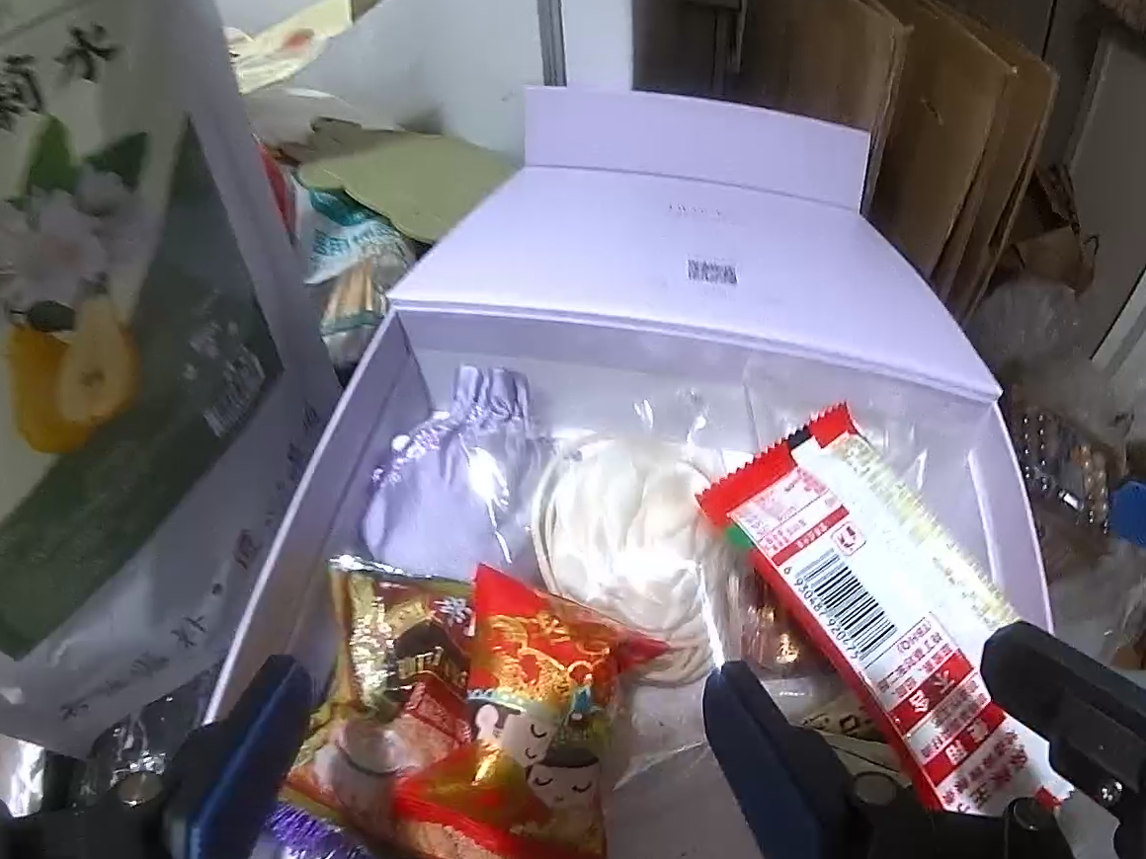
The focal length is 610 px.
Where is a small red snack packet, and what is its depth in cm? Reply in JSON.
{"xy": [523, 789], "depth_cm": 12.1}
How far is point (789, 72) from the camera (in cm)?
42.3
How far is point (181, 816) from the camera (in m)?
0.065
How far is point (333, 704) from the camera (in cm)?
15.2
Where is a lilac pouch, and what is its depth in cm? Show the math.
Position in the image: (451, 490)
Edge pixels: (385, 461), (537, 482)
Span in the image = sqrt((537 - 385)^2 + (482 - 461)^2) = 153 px
Physical span ≈ 4.9 cm
Distance = focal length * physical span / span in the image = 610 * 4.9 / 153 = 19.5 cm
